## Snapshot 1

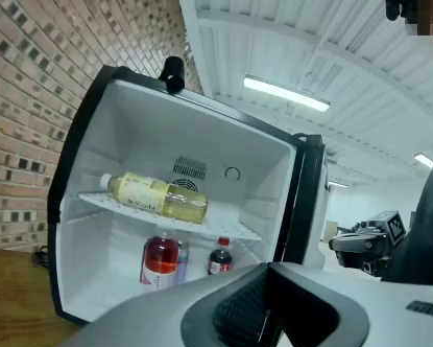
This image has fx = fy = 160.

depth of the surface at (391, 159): 253.9 centimeters
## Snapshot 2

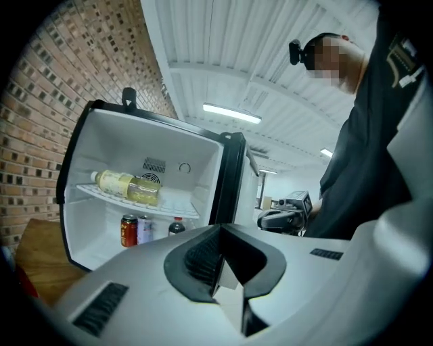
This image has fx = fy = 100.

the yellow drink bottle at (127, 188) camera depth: 22.0 centimeters
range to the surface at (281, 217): 22.1 centimeters
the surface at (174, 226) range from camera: 33.5 centimeters
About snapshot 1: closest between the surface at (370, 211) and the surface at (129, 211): the surface at (129, 211)
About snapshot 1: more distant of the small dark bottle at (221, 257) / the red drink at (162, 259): the small dark bottle
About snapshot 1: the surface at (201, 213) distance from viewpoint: 33.4 centimeters
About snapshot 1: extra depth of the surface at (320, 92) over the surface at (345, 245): 181.4 centimeters
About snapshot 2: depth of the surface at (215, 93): 191.9 centimeters
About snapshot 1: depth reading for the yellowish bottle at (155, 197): 31.2 centimeters
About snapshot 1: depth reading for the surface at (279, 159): 34.8 centimeters
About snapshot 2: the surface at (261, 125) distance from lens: 277.6 centimeters
